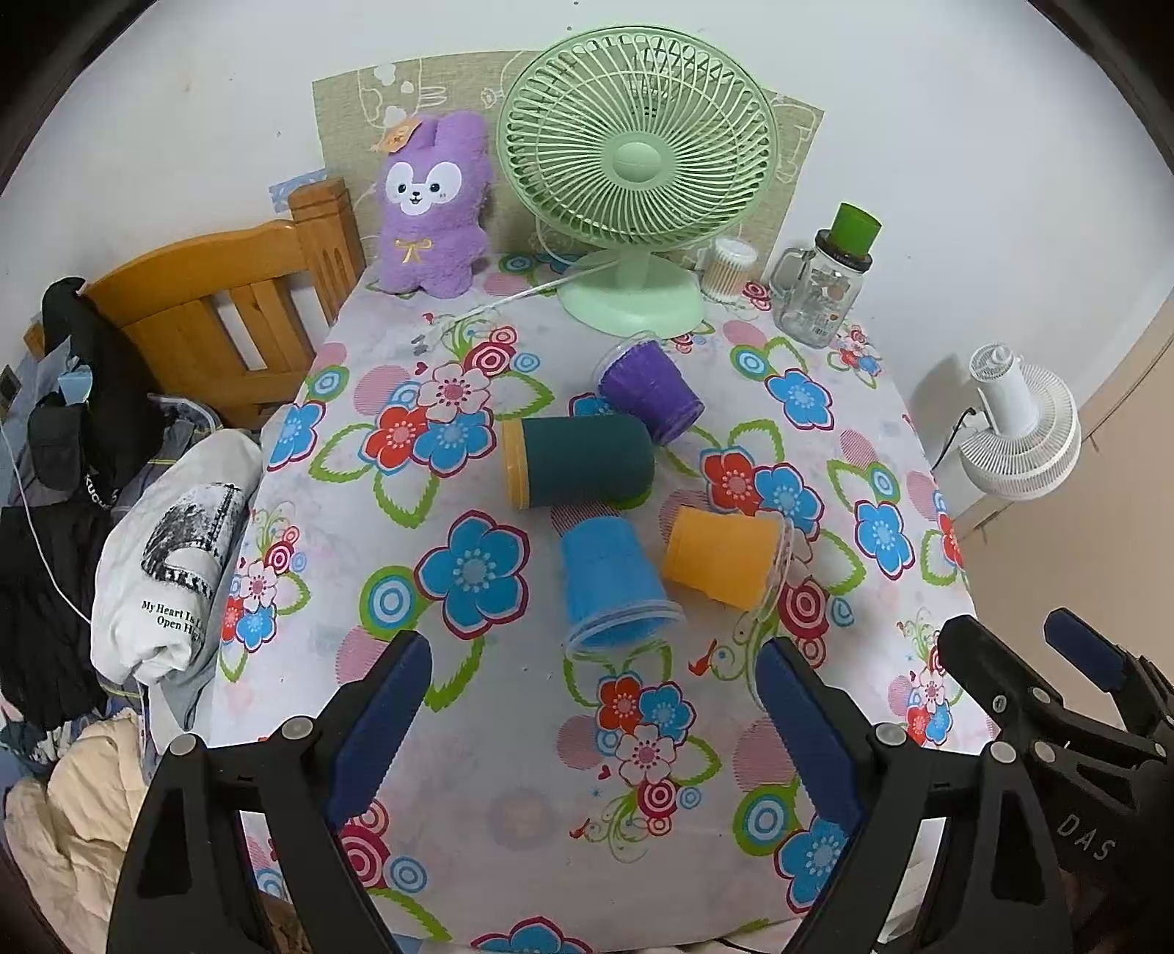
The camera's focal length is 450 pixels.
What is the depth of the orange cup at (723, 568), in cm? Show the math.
True span ≈ 6.1 cm
Edge pixels: (716, 600), (738, 514)
Apparent span = √((738 - 716)² + (600 - 514)²) = 89 px
Depth = focal length · true span / apparent span = 450 · 6.1 / 89 = 30.8 cm
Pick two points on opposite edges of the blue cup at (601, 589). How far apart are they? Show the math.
True span ≈ 9.2 cm
Edge pixels: (568, 531), (633, 646)
Apparent span = √((633 - 568)² + (646 - 531)²) = 132 px
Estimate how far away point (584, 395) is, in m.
0.412
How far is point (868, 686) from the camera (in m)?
0.302
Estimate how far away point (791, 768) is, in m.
0.270
